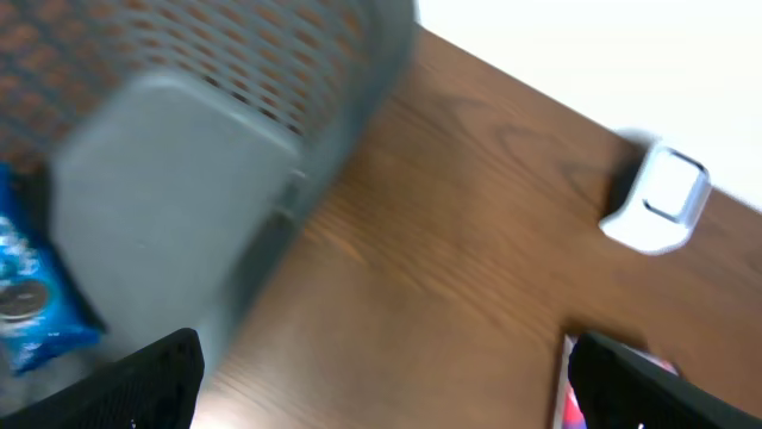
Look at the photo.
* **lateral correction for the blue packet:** Left.
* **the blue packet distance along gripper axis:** 7.0 in.
